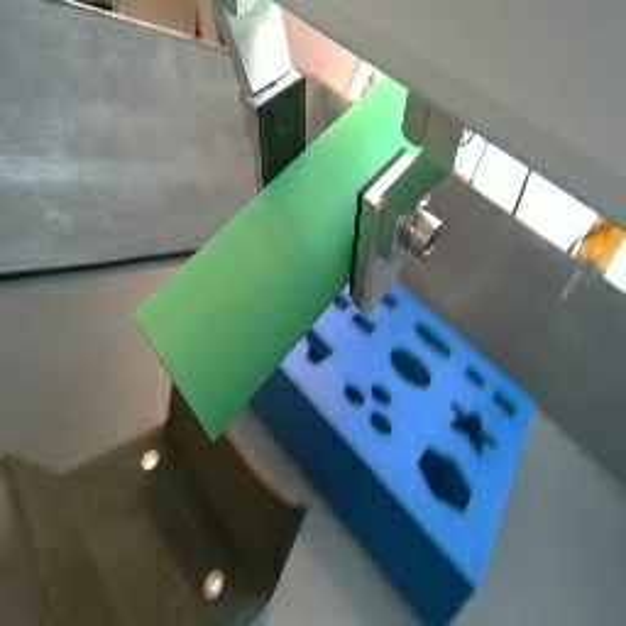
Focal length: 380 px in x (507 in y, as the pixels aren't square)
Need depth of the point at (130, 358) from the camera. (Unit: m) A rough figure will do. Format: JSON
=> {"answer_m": 0.32}
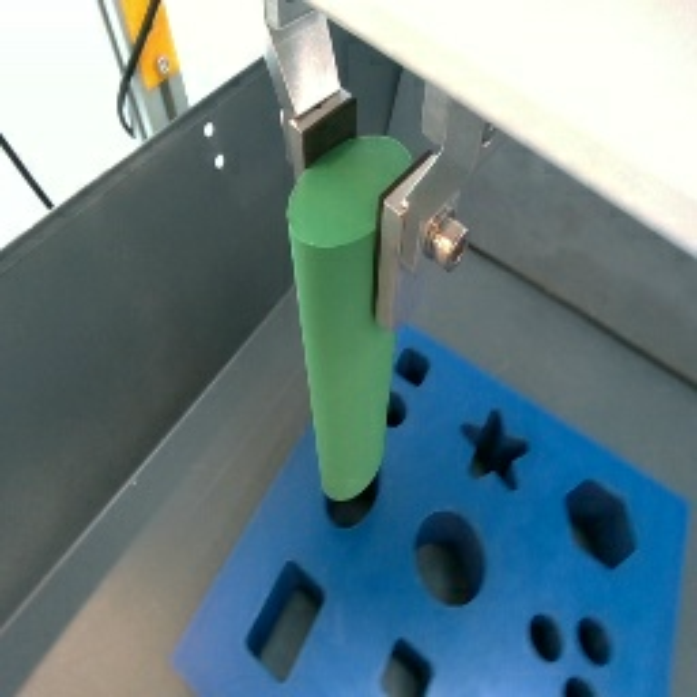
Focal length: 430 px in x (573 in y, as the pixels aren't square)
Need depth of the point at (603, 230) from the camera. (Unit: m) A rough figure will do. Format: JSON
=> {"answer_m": 0.38}
